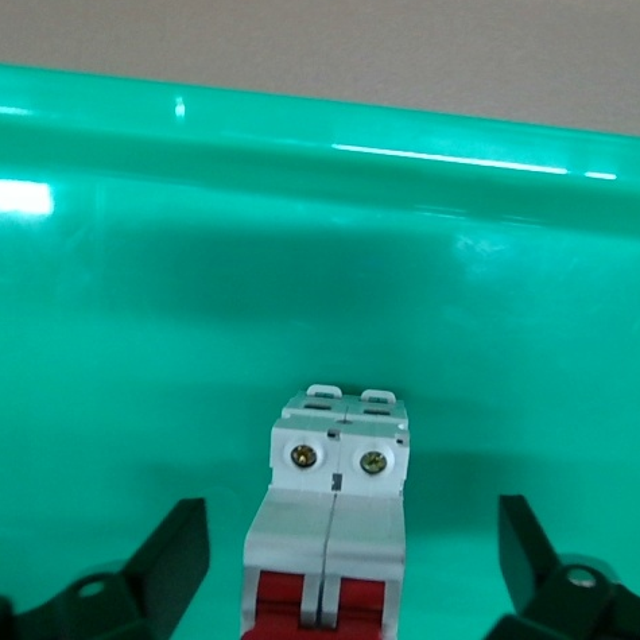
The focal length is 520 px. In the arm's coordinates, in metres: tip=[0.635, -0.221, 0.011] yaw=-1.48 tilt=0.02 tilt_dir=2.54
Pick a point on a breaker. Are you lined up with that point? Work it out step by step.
Breaker: at (325, 539)
Spot straight below the gripper: (352, 508)
Error right in the picture ≈ -0.004 m
Error up in the picture ≈ 0.014 m (measured in the arm's xy plane; from this camera angle, the point appears below the landing spot)
Picture right, in the arm's axes = (cos(yaw), sin(yaw)) = (cos(-1.48), sin(-1.48)) = (0.091, -0.996)
Picture up, in the arm's axes = (-sin(yaw), cos(yaw)) = (0.996, 0.091)
Move = error right · picture right + error up · picture up = -0.004 · (0.091, -0.996) + 0.014 · (0.996, 0.091) = (0.014, 0.005) m
New position = tip + move = (0.635, -0.221) + (0.014, 0.005) = (0.649, -0.216) m
Length of the move = √(0.014² + 0.005²) = 0.015 m
Lined up (within 0.02 m)? 0.015 < 0.02, so yes
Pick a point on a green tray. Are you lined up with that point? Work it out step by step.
Green tray: at (582, 306)
Spot straight below the gripper: (352, 508)
Error right in the picture ≈ 0.075 m
Error up in the picture ≈ 0.061 m
Picture right, in the arm's axes = (cos(yaw), sin(yaw)) = (cos(-1.48), sin(-1.48)) = (0.091, -0.996)
Picture up, in the arm's axes = (-sin(yaw), cos(yaw)) = (0.996, 0.091)
Move = error right · picture right + error up · picture up = 0.075 · (0.091, -0.996) + 0.061 · (0.996, 0.091) = (0.068, -0.069) m
New position = tip + move = (0.635, -0.221) + (0.068, -0.069) = (0.703, -0.290) m
Length of the move = √(0.068² + (-0.069)²) = 0.097 m
Lined up (within 0.02 m)? 0.097 ≥ 0.02, so no
